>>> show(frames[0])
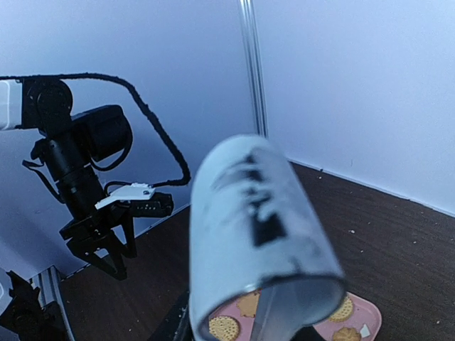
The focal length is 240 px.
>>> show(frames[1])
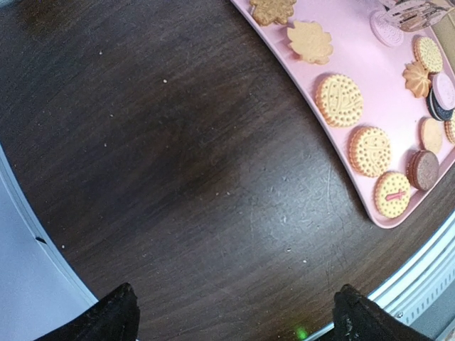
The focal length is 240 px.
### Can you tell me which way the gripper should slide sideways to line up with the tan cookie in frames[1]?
Right.

